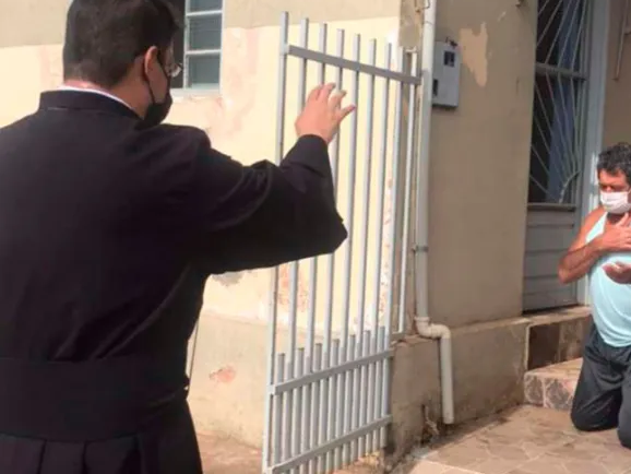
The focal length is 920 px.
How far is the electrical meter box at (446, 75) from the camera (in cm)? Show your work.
Edge pixels: (447, 41), (444, 108)
Physical size ≈ 34.1 cm
Apparent size = √((447 − 444)² + (108 − 41)²) = 67 px
Depth = focal length × physical size ÷ apparent size = 920 × 34.1 ÷ 67 = 468.2 cm
